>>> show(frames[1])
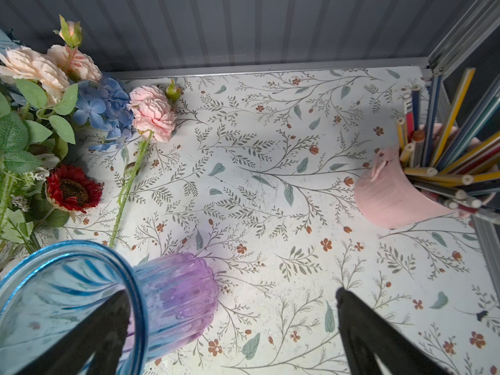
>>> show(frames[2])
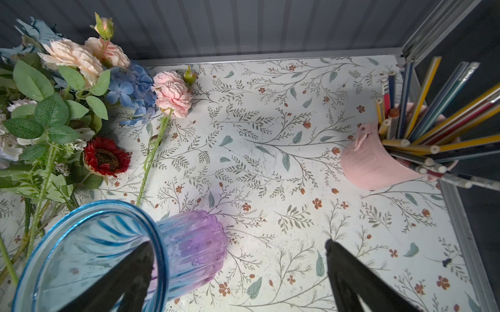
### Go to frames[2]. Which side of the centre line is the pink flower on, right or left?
Left

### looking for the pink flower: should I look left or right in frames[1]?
Left

